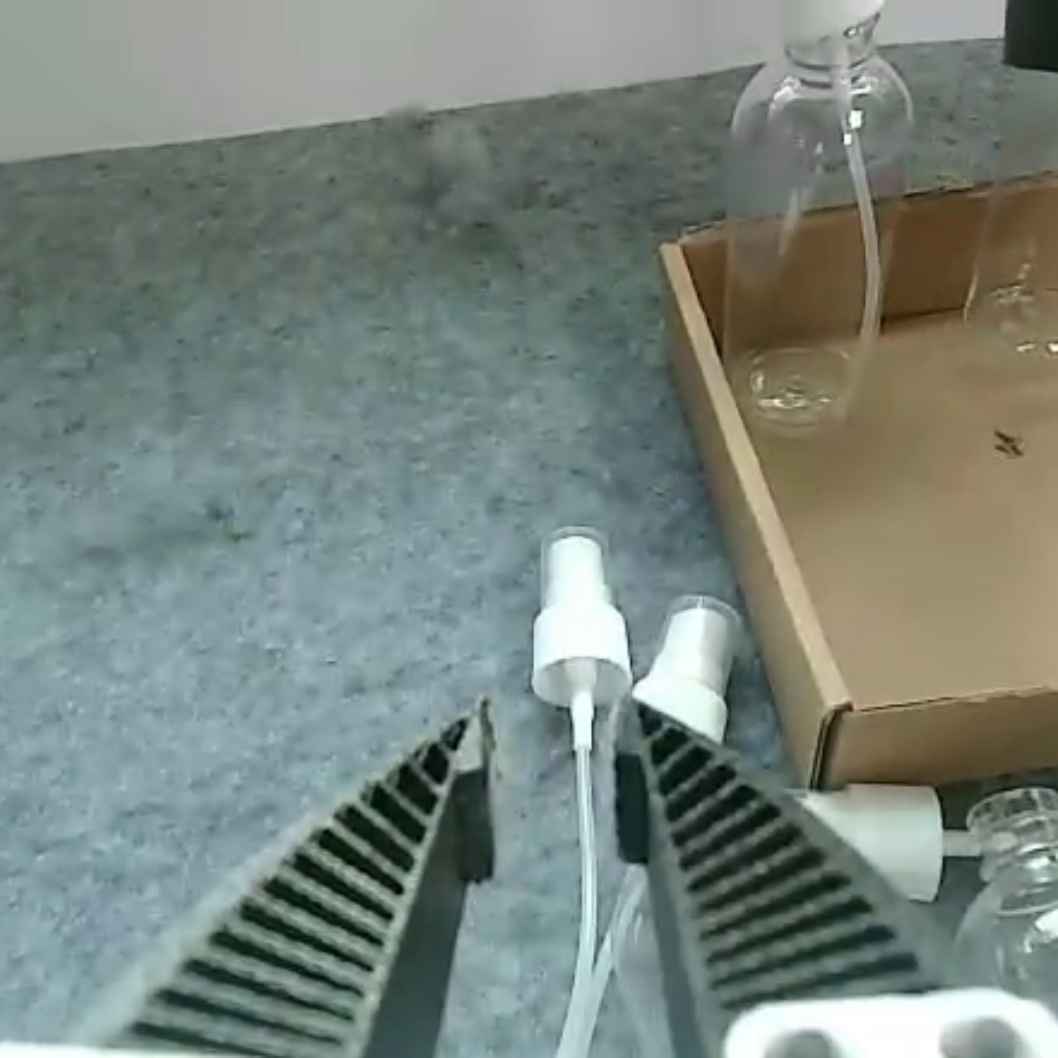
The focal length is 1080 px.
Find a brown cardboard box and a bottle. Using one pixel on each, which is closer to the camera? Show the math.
Brown cardboard box: at (999, 578), depth ~ 26.6 cm
Bottle: at (823, 119), depth ~ 23.9 cm
Compare the depths: 23.9 < 26.6
Closer to the camera: bottle
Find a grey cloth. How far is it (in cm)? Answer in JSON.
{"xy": [186, 450], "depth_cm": 31.9}
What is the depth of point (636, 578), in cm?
27.8
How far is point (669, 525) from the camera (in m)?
0.287
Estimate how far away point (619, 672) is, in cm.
24.6
